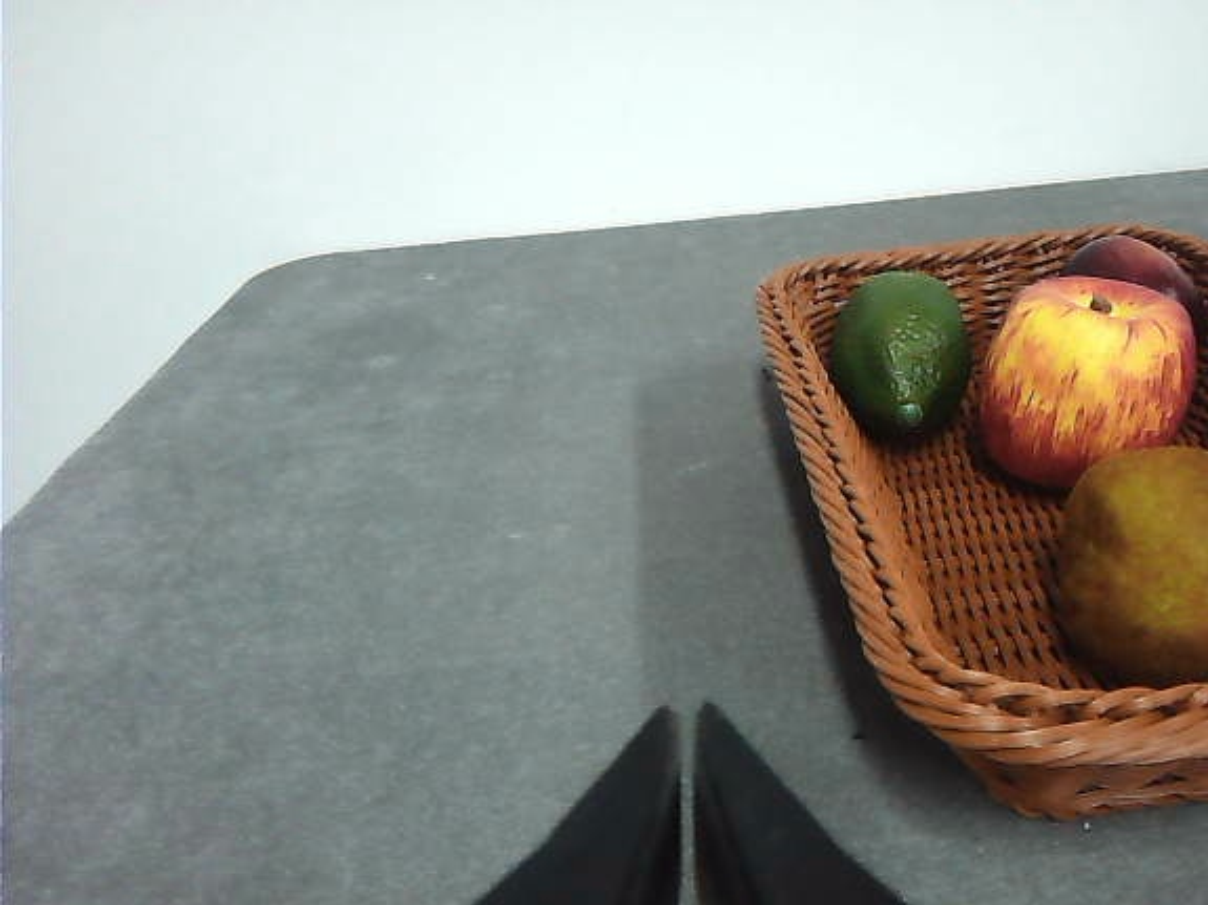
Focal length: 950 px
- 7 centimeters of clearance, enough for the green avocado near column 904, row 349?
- yes
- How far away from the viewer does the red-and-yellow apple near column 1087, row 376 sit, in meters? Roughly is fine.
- 0.31 meters
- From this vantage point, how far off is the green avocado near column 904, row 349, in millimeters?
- 360 millimeters
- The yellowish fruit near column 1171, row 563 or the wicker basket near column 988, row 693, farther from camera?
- the yellowish fruit
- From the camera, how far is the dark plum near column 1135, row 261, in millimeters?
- 369 millimeters
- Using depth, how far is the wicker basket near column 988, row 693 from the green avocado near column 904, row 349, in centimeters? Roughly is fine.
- 19 centimeters
